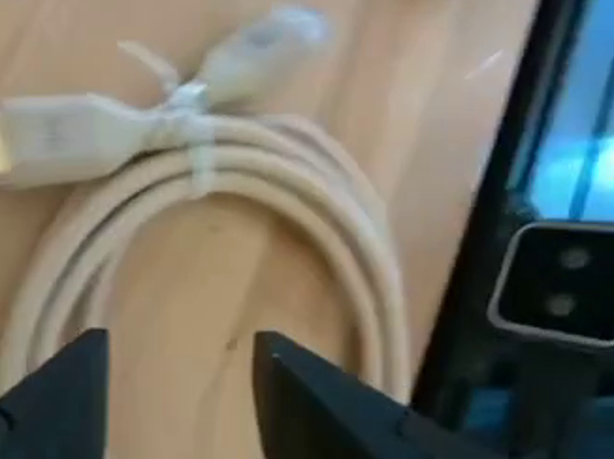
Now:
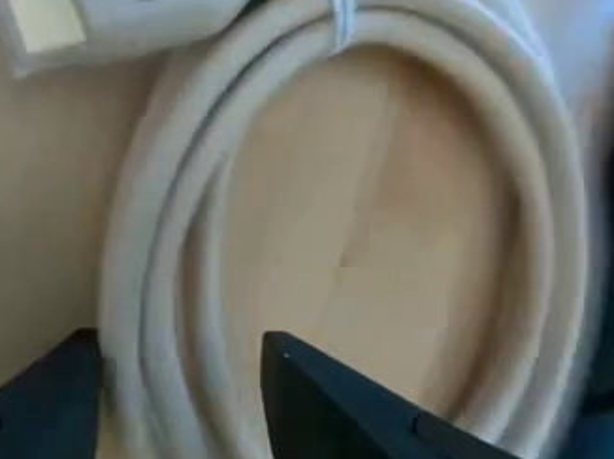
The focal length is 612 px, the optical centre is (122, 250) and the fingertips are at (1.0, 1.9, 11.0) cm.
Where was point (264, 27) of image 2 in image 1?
[143, 174]
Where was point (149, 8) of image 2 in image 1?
[57, 154]
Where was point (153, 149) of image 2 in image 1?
[52, 246]
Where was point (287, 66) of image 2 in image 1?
[160, 201]
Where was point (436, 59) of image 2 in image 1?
[277, 208]
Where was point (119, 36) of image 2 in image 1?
[35, 170]
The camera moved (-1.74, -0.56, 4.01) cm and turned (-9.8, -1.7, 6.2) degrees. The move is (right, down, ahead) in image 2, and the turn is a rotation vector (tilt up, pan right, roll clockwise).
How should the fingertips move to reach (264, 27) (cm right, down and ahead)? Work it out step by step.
Match in image 1: (143, 174)
Lens distortion: small
Corrected for the turn = (143, 174) rotated by (9.8, 1.7, -6.2) degrees = (148, 61)
Disparity in x = 148 − 264 = -116 px
Pixels from centre = 148 − 122 = 26 px
Depth = (focal length × move right − pixels from centre × move ahead) ÷ disparity = (612 × (-1.74) − 26 × 4.01) ÷ (-116) = (-1064.88 − 104.26) ÷ (-116) = -1169.14 ÷ (-116) = 10.1 cm
Right of the camera = (x − centre x) × depth ÷ focal length = (264 − 122) × 10.1 ÷ 612 = 2.3 cm
Down from the camera = (y − centre y) × depth ÷ focal length = (27 − 250) × 10.1 ÷ 612 = -3.7 cm
From the fingertips = (right, down, depth) − fingertips = (2.3, -3.7, 10.1) − (1.0, 1.9, 11.0) = (1.3, -5.6, -0.9) cm
Would the fingertips close on that exact spot? no
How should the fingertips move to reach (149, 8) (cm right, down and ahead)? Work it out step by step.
Match in image 1: (57, 154)
Lens distortion: small
Corrected for the turn = (57, 154) rotated by (9.8, 1.7, -6.2) degrees = (57, 50)
Disparity in x = 57 − 149 = -92 px
Pixels from centre = 57 − 122 = -65 px
Depth = (focal length × move right − pixels from centre × move ahead) ÷ disparity = (612 × (-1.74) − (-65) × 4.01) ÷ (-92) = (-1064.88 − (-260.65)) ÷ (-92) = -804.23 ÷ (-92) = 8.7 cm
Right of the camera = (x − centre x) × depth ÷ focal length = (149 − 122) × 8.7 ÷ 612 = 0.4 cm
Down from the camera = (y − centre y) × depth ÷ focal length = (8 − 250) × 8.7 ÷ 612 = -3.4 cm
From the fingertips = (right, down, depth) − fingertips = (0.4, -3.4, 8.7) − (1.0, 1.9, 11.0) = (-0.6, -5.3, -2.3) cm
Would the fingertips close on that exact spot? no
